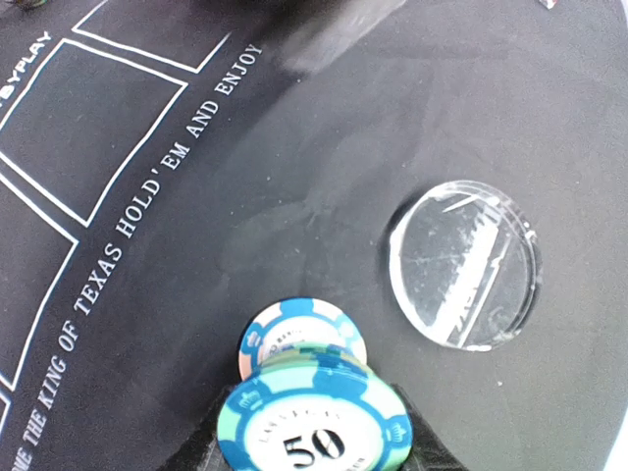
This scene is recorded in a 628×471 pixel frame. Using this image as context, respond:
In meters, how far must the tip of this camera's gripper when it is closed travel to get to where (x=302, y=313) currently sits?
0.028

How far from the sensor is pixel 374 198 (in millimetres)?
116

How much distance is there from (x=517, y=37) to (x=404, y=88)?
10.1 centimetres

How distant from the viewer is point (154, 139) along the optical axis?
116 millimetres

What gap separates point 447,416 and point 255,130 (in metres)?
0.125

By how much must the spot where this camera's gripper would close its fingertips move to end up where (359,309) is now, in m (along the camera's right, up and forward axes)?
(0.015, 0.026, 0.012)

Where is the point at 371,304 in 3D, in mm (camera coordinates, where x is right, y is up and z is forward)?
(20, -24, 107)

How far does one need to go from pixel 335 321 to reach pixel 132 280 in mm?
69

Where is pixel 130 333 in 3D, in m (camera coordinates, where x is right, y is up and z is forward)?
(-0.061, -0.034, 0.098)

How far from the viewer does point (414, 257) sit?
0.108 m

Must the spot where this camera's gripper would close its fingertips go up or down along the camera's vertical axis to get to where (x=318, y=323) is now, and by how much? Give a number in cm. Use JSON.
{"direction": "up", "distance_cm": 2.3}

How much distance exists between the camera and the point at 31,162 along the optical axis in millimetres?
111

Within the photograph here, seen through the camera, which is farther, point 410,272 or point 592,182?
point 592,182

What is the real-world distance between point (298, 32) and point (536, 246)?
0.447ft

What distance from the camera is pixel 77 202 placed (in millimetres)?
108

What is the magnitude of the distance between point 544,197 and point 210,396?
0.153 meters

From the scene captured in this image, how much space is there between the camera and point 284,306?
0.103 metres

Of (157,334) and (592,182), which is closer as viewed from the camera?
(157,334)

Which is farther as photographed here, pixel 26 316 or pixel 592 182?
pixel 592 182

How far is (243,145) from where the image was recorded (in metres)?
0.118

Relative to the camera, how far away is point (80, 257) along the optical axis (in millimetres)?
103

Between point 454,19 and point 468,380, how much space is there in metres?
0.177

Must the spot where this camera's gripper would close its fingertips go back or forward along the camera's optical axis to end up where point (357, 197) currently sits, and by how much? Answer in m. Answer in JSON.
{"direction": "forward", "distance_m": 0.022}

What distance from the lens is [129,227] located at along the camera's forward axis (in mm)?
107

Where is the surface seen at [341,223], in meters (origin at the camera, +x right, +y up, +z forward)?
(0.010, 0.003, 0.113)
